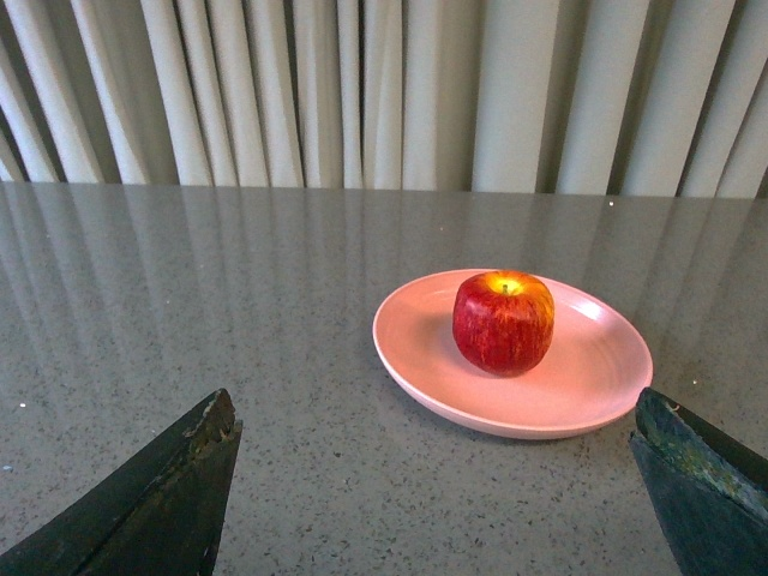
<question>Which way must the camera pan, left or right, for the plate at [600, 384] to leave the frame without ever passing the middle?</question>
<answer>Left</answer>
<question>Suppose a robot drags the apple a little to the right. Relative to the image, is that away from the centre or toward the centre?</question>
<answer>Away from the centre</answer>
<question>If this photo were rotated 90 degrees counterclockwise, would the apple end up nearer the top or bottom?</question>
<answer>Top</answer>
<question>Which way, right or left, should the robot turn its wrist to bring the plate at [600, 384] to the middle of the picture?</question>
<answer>Right</answer>
